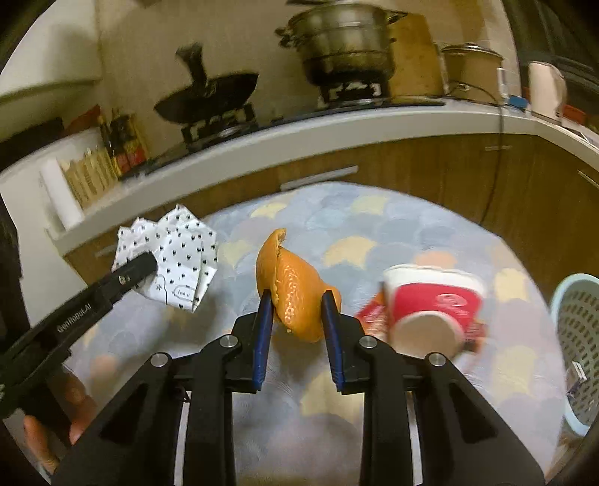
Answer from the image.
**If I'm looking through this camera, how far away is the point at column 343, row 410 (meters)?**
~0.127 m

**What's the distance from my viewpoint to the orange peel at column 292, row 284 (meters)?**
~0.124 m

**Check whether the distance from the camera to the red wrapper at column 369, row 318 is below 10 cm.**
No

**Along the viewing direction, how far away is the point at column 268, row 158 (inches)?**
~14.2 in

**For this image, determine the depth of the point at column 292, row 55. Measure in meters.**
~0.682 m

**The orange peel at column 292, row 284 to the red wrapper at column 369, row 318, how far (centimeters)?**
~8.1 cm

